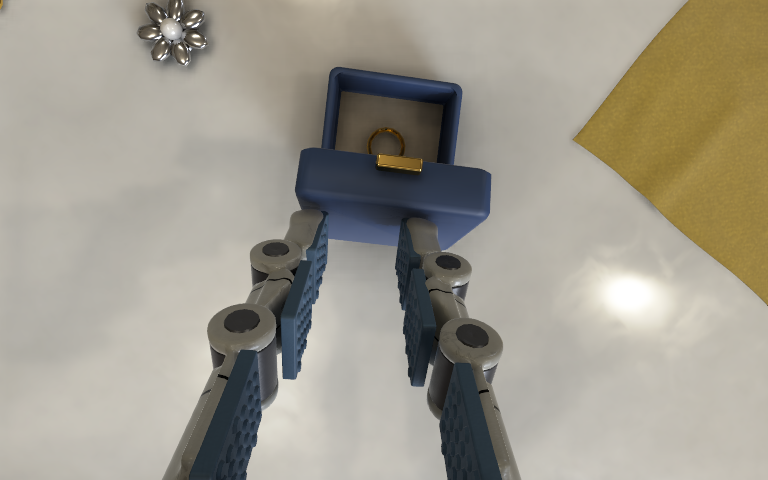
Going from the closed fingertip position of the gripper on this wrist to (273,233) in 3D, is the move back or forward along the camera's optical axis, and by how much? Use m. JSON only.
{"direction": "forward", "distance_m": 0.097}

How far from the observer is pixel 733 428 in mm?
261

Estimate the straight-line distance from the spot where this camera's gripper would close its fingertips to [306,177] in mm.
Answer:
36

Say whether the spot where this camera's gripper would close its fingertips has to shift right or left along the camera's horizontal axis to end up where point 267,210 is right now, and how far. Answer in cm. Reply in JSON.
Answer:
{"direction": "left", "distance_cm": 6.0}

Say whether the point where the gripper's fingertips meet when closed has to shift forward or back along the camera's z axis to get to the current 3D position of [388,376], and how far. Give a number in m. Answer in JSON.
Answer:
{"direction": "forward", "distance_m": 0.105}

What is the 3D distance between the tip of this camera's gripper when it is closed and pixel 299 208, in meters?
0.11

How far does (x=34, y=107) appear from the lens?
8.85 inches

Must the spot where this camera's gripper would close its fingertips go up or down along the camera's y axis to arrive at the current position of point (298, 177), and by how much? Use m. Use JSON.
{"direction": "up", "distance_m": 0.031}

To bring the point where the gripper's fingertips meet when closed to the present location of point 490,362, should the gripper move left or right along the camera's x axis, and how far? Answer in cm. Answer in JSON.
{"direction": "right", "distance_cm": 3.1}

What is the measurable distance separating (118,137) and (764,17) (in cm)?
39.0

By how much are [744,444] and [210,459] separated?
34.0 centimetres

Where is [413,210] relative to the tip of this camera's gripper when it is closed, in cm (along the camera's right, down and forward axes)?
(1.8, -1.9, 0.4)

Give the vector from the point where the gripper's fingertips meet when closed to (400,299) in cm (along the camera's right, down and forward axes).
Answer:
(1.3, 1.1, -0.2)

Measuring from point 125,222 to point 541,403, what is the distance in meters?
0.27

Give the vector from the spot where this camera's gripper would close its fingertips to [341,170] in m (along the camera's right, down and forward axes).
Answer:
(-0.007, -0.033, 0.001)

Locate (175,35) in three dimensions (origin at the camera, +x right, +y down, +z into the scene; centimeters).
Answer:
(-11.2, -11.0, 21.9)

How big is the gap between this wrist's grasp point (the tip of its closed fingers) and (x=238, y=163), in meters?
0.13

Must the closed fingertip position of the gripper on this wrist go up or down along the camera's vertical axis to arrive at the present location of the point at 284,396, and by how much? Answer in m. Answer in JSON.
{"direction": "down", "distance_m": 0.084}

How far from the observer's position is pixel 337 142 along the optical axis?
232 mm

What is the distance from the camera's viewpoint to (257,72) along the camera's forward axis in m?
0.23
